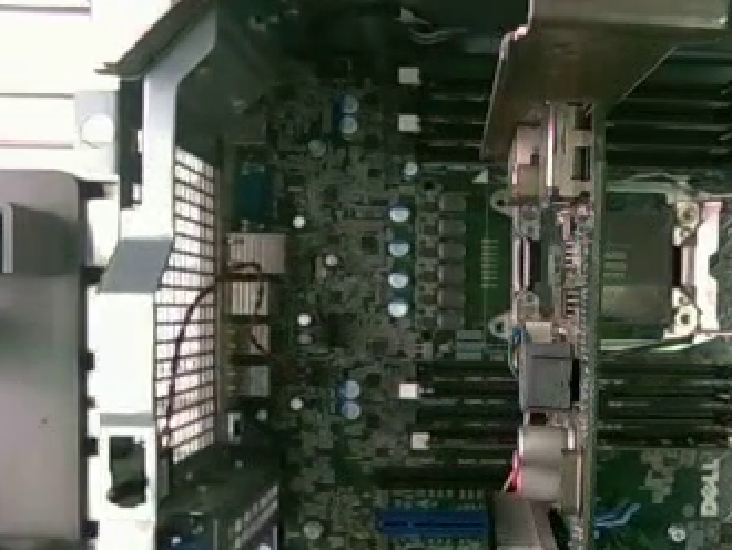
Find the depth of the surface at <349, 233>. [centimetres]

39.4 centimetres

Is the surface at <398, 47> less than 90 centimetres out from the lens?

Yes

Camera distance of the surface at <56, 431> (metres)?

0.420 metres

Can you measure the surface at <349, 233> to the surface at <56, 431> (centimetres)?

16.5 centimetres

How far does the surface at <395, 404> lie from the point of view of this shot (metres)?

0.387 metres

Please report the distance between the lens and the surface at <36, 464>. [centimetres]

42.0 centimetres

